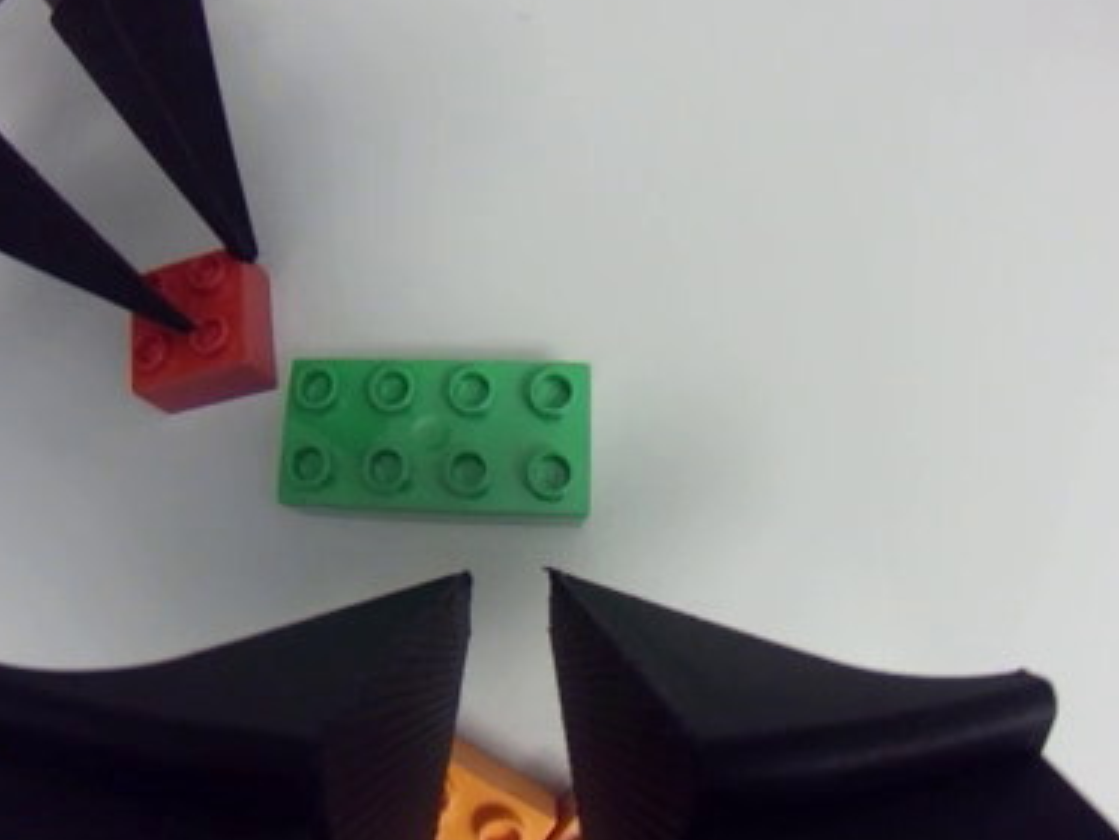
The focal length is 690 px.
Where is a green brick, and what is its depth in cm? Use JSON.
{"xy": [436, 430], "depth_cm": 13.5}
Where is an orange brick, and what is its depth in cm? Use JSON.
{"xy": [499, 835], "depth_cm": 11.5}
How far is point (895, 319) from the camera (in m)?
0.160
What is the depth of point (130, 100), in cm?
11.2
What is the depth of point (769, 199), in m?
0.170
